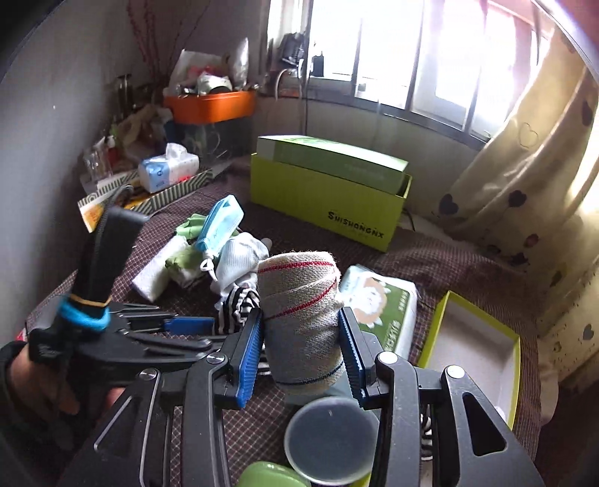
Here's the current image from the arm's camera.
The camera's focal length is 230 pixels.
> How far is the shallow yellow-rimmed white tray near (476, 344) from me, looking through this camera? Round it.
9 inches
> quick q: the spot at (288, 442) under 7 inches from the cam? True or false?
true
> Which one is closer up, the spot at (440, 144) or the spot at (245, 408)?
the spot at (245, 408)
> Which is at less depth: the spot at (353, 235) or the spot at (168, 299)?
the spot at (168, 299)
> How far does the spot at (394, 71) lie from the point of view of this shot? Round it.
14 inches
